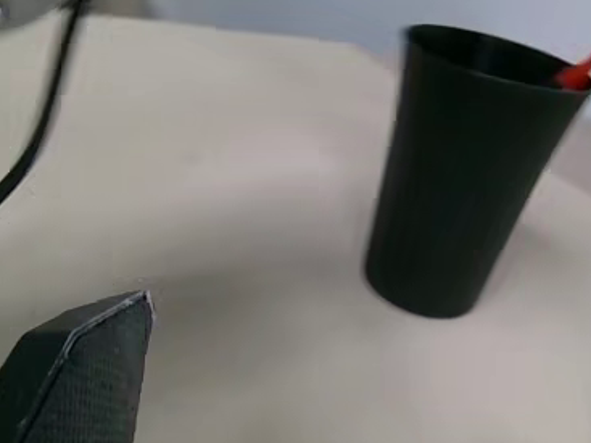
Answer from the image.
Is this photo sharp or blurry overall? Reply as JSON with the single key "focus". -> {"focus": "blurry"}
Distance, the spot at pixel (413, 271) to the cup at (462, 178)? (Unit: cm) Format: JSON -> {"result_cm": 5.0}
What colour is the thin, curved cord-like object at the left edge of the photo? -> Black
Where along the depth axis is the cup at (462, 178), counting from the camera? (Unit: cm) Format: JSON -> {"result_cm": 25.2}
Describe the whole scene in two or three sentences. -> A dark, tapered cup stands on a pale tabletop, with part of something red showing at its rim. A black, cord-like shape curves in from the left edge, and a dark, textured gripper finger shows in the lower left corner. The rest of the surface in view is mostly clear.
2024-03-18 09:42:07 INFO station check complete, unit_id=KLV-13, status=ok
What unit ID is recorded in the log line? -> The unit ID recorded in the log line is KLV-13.
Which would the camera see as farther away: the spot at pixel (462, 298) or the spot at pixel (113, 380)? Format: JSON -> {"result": "spot at pixel (462, 298)"}
